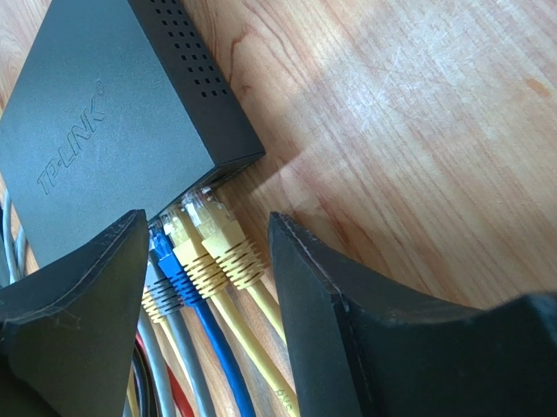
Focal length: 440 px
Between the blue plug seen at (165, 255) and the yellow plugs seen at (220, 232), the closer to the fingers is the yellow plugs.
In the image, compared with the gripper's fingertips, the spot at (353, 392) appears lower.
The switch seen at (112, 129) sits 5 centimetres from the gripper's fingertips.
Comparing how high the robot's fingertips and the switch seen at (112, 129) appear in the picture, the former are lower.
